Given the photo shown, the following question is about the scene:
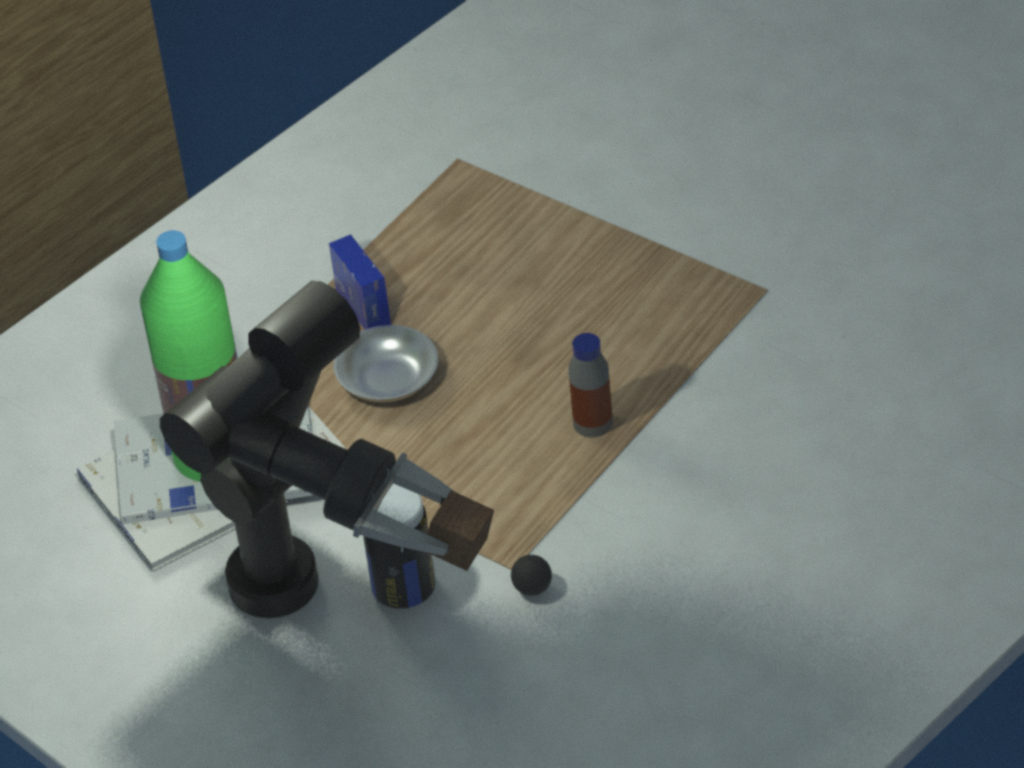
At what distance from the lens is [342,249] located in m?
3.708

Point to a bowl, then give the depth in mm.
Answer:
(387, 363), 3679 mm

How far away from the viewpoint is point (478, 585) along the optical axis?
11.313 feet

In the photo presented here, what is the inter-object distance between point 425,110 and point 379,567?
2.588ft

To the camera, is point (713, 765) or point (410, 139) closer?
point (713, 765)

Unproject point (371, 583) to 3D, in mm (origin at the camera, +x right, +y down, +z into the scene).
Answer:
(-145, 205, 3428)

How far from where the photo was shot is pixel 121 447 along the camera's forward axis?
141.38 inches

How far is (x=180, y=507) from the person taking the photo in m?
3.523

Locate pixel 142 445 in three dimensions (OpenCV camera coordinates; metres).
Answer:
(-0.398, 0.066, 3.591)

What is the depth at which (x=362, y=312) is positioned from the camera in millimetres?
3703

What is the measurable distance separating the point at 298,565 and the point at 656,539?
374mm

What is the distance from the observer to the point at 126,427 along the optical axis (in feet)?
11.850

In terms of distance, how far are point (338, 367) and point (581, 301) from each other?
0.289 meters

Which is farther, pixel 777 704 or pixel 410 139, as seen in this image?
pixel 410 139

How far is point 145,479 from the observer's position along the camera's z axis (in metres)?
3.555

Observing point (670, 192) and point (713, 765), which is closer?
point (713, 765)

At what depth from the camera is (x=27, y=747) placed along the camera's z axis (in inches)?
132.44

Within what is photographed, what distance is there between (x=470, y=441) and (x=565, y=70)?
0.623m

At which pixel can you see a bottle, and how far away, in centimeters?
(590, 387), 352.7 centimeters
